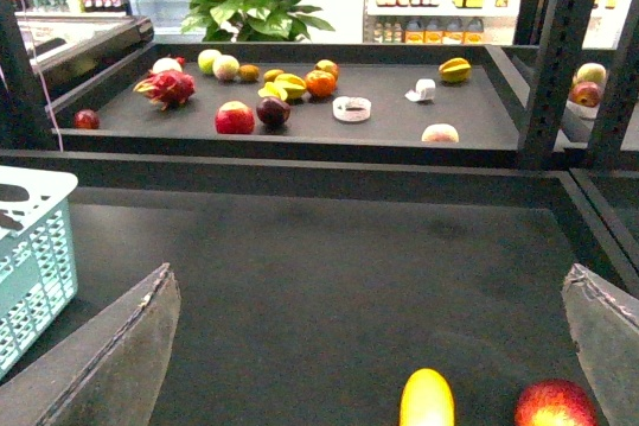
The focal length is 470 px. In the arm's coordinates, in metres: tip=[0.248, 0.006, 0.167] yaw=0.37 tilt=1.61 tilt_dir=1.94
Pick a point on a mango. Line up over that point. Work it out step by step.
Mango: at (427, 411)
Spot straight below the gripper: below the picture
Gap right in the picture ≈ 0.088 m
Gap up in the picture ≈ 0.231 m
Picture right, in the arm's axes = (cos(yaw), sin(yaw)) = (cos(0.37), sin(0.37)) = (0.932, 0.362)
Picture up, in the arm's axes = (-sin(yaw), cos(yaw)) = (-0.362, 0.932)
Move = gap right × picture right + gap up × picture up = 0.088 × (0.932, 0.362) + 0.231 × (-0.362, 0.932) = (-0.002, 0.247) m
Goal = tip + move = (0.248, 0.006) + (-0.002, 0.247) = (0.246, 0.253) m
Length of the move = √((-0.002)² + 0.247²) = 0.247 m
Lined up before moving (within 0.02 m)? 0.247 ≥ 0.02, so no
